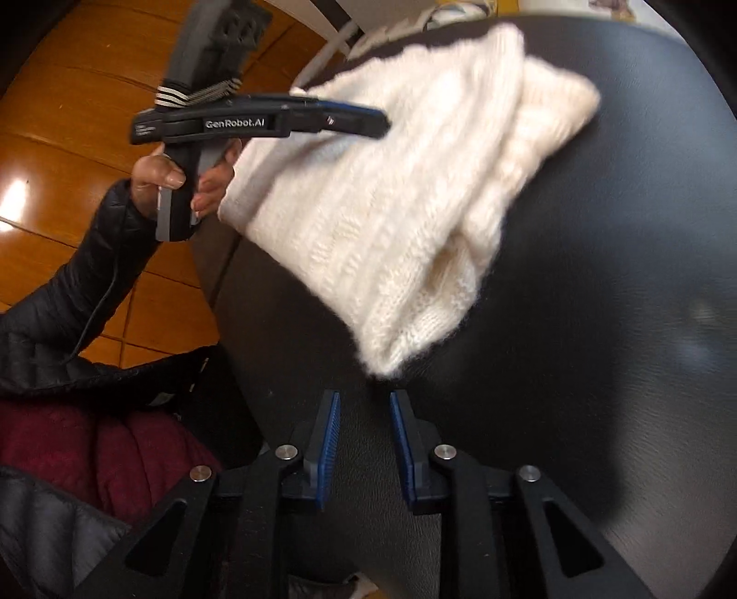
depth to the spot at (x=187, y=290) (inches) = 43.8
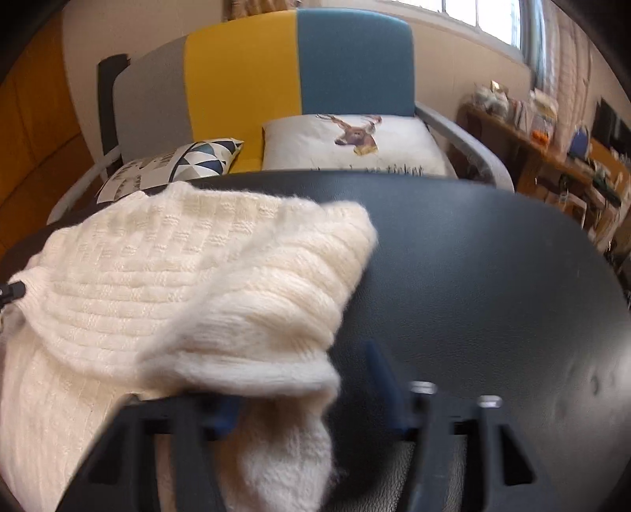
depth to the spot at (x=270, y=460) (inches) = 3.3
